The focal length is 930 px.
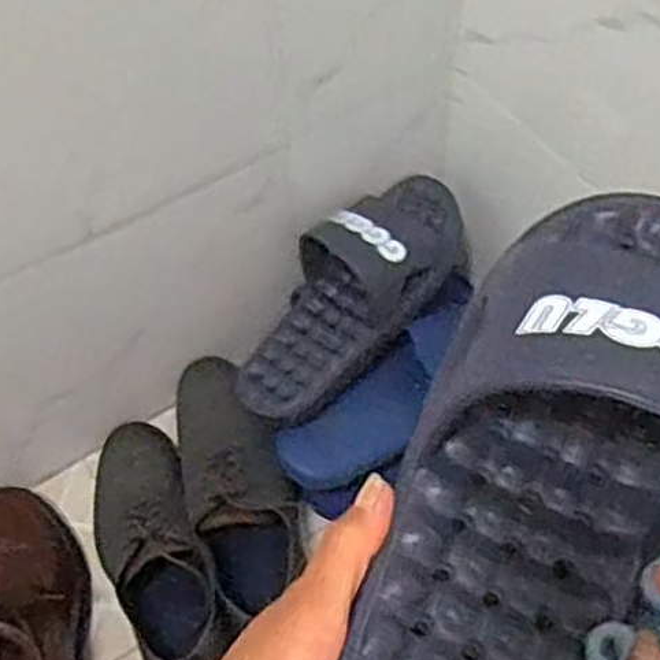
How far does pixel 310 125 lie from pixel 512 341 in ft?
1.585

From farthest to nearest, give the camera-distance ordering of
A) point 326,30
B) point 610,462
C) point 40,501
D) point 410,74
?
point 40,501 → point 410,74 → point 326,30 → point 610,462

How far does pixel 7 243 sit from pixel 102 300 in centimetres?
11.9

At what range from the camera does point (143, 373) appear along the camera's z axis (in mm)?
889

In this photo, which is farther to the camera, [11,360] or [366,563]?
[11,360]

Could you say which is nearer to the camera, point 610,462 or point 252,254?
point 610,462

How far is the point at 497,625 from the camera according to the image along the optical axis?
332mm

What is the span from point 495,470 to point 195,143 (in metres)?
0.448

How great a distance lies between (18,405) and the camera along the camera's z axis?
846 millimetres

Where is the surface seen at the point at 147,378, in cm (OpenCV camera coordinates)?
(-17.5, 4.7, 89.7)

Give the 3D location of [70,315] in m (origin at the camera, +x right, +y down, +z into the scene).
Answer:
(-0.218, -0.012, 0.792)

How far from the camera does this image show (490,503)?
35.2 centimetres

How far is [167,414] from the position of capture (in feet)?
3.065

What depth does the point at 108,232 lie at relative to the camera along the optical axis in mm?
742

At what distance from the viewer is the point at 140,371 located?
0.886m

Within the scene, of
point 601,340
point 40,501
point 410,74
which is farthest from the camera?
point 40,501

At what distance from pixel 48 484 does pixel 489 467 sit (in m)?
0.668

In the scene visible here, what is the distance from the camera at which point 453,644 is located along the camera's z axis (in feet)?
1.074

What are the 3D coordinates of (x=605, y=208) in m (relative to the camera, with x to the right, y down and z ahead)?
(0.121, -0.053, 0.406)

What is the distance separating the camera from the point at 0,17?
1.886ft

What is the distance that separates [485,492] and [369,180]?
0.552 meters

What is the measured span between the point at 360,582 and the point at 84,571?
0.607m

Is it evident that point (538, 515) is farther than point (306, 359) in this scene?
No
